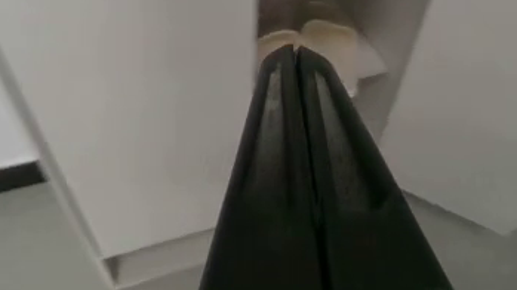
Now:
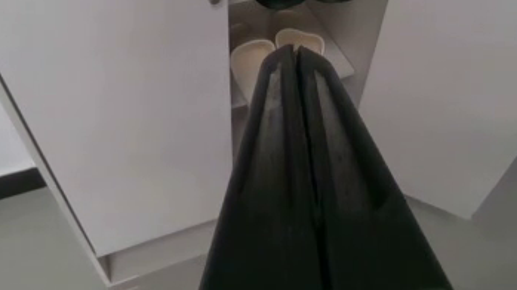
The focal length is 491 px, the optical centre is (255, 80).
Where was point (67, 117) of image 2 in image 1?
[72, 106]
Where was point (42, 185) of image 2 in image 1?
[45, 179]
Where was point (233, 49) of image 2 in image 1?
[259, 38]
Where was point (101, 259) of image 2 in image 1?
[106, 261]
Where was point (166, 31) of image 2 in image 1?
[187, 12]
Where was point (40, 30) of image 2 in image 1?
[43, 3]
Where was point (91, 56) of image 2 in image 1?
[100, 37]
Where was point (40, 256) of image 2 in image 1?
[42, 254]
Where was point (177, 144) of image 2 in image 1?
[192, 141]
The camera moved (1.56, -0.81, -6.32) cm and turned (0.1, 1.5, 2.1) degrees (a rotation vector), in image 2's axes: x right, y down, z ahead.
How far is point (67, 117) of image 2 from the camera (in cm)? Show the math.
In image 1: (72, 106)
Lens distortion: small
With the camera's turn undone = (72, 106) rotated by (-0.1, -1.5, -2.1) degrees = (58, 114)
Parallax in x = 58 − 67 = -9 px, too small to triangulate
Estimated depth ≈ 52.8 cm
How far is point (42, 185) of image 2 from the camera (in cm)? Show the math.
In image 1: (45, 179)
Lens distortion: small
With the camera's turn undone = (45, 179) rotated by (-0.1, -1.5, -2.1) degrees = (33, 189)
Parallax in x = 33 − 42 = -9 px, too small to triangulate
Estimated depth ≈ 101.3 cm
